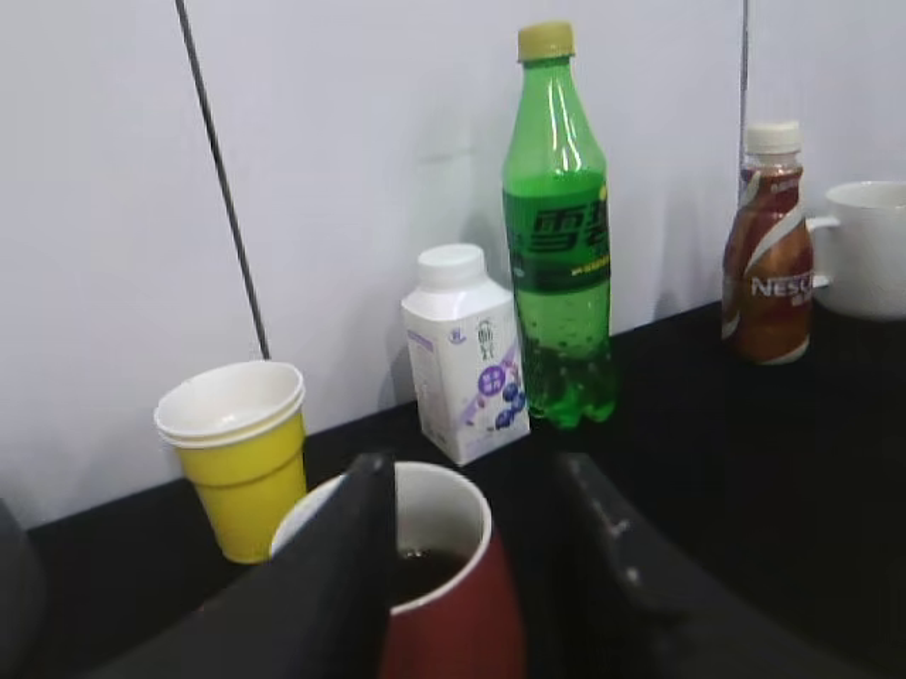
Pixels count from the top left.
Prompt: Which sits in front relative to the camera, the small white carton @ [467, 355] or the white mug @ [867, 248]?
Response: The small white carton

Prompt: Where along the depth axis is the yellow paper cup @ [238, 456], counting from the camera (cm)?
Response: 32.2 cm

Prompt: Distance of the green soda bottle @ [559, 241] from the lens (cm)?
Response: 38.5 cm

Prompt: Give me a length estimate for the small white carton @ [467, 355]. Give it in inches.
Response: 4.9 in

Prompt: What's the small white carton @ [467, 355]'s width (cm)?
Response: 6.5 cm

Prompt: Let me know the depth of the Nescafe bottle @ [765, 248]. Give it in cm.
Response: 45.2 cm

